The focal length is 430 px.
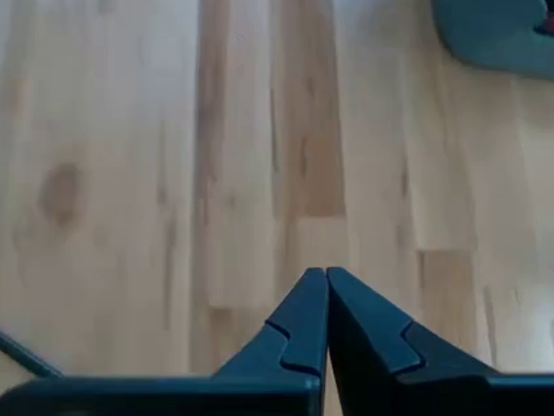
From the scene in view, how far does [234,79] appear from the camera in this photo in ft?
0.839

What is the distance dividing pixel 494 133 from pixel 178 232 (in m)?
0.222

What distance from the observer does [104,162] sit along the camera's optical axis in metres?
0.227

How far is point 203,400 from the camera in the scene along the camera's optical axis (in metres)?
0.035

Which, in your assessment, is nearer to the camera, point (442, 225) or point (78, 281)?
point (78, 281)

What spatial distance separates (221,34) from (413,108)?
132 mm

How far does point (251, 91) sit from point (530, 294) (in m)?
0.217

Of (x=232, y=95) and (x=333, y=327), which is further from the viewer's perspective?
(x=232, y=95)

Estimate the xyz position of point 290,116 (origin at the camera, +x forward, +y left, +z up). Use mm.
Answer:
(258, -8, 55)

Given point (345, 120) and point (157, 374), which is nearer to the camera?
point (157, 374)

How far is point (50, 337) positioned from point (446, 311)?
0.699ft

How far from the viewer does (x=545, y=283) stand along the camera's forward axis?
271 millimetres

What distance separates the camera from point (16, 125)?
0.728 feet

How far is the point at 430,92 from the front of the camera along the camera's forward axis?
0.286 m

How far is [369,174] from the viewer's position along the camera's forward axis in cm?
26.1

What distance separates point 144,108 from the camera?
23.9cm

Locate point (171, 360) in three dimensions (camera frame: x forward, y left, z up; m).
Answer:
(0.212, 0.052, -0.075)

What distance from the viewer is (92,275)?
0.699 feet

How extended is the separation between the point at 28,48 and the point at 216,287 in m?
0.163

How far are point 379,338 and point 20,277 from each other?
0.196m

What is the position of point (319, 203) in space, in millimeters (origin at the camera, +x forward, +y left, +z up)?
(249, -25, 3)

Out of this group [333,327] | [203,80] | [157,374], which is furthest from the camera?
[203,80]

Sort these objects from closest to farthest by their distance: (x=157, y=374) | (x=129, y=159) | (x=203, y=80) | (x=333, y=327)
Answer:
1. (x=333, y=327)
2. (x=157, y=374)
3. (x=129, y=159)
4. (x=203, y=80)
